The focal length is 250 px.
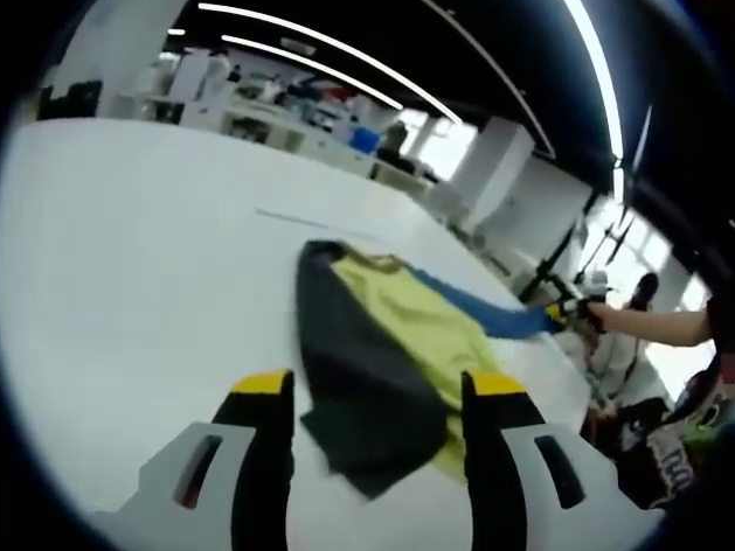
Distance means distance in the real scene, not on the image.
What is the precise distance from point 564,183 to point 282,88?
6332 mm

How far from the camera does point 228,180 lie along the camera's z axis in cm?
43.3

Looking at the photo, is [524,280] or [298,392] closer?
[298,392]

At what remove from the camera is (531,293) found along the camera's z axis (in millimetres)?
857

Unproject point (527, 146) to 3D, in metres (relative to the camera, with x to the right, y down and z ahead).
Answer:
(2.848, -2.296, 3.308)

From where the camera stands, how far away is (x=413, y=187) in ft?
8.804

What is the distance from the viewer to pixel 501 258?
160.97 inches

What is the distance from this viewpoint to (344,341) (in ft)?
0.748

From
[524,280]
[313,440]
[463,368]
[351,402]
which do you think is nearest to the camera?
[313,440]

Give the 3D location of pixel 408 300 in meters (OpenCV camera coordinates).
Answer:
(0.060, 0.037, 0.362)

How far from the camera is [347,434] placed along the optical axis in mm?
163

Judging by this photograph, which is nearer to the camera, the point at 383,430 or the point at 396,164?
the point at 383,430

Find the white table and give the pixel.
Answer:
[132,251]

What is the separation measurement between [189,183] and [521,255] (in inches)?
94.31

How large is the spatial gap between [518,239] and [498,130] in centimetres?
204.7

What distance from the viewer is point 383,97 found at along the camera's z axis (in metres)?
5.157

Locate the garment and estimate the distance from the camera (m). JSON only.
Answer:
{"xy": [389, 344], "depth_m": 0.249}

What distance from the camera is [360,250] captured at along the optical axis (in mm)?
449

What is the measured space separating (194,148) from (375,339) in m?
0.680
